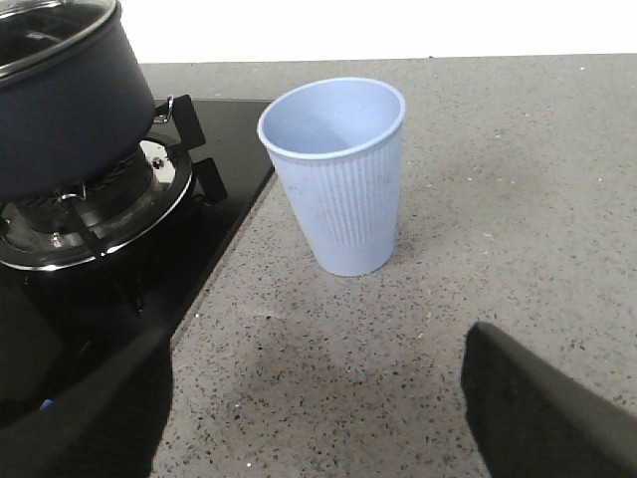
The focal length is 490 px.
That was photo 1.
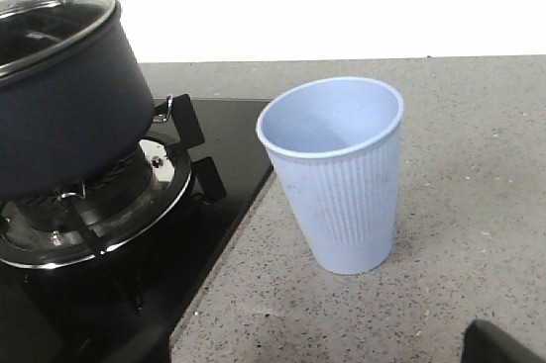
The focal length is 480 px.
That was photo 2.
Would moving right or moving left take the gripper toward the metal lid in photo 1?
Left
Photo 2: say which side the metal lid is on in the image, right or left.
Left
